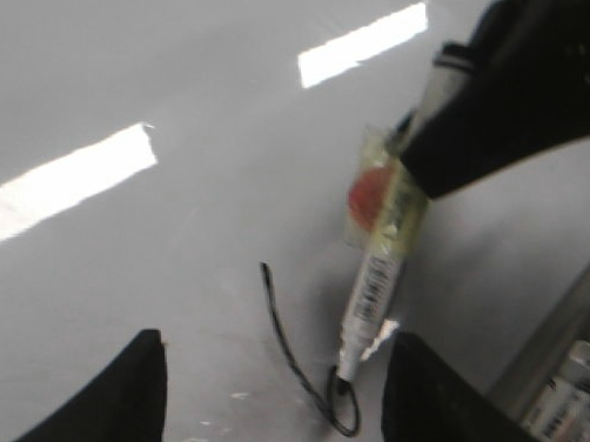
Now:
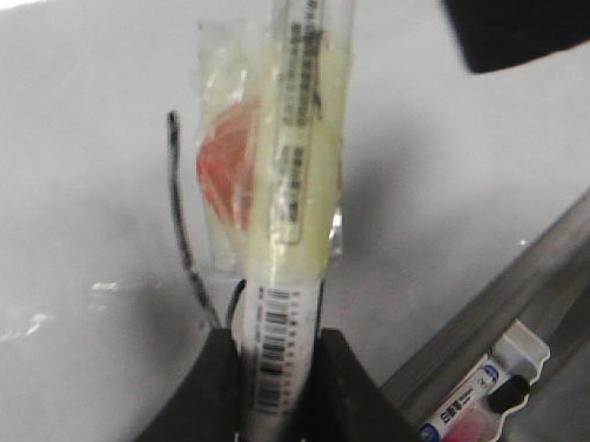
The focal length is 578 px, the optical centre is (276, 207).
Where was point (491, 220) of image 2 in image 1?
[528, 274]
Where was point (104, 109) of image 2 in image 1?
[227, 267]
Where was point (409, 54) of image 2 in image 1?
hidden
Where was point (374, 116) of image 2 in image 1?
hidden
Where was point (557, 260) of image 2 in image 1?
out of view
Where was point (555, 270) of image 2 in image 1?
out of view
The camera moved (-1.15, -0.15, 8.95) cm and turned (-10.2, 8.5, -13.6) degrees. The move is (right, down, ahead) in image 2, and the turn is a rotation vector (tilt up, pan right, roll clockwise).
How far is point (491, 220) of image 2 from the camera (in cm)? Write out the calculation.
Same point in image 1: (528, 274)
Lens distortion: small
Corrected for the turn = (528, 274) rotated by (10.2, -8.5, 13.6) degrees = (420, 215)
Parallax in x = 420 - 491 = -71 px
Pixels from centre = 420 - 276 = 144 px
Depth = (focal length · move right - pixels from centre · move ahead) / parallax = (578 · (-1.15) - 144 · 8.95) / (-71) = (-664.7 - 1288.8) / (-71) = -1953.5 / (-71) = 27.5 cm
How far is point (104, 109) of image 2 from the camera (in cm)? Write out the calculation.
Same point in image 1: (227, 267)
Lens distortion: small
Corrected for the turn = (227, 267) rotated by (10.2, -8.5, 13.6) degrees = (139, 141)
Parallax in x = 139 - 104 = 35 px
Pixels from centre = 139 - 276 = -137 px
Depth = (focal length · move right - pixels from centre · move ahead) / parallax = (578 · (-1.15) - (-137) · 8.95) / 35 = (-664.7 - (-1226.15)) / 35 = 561.45 / 35 = 16.0 cm
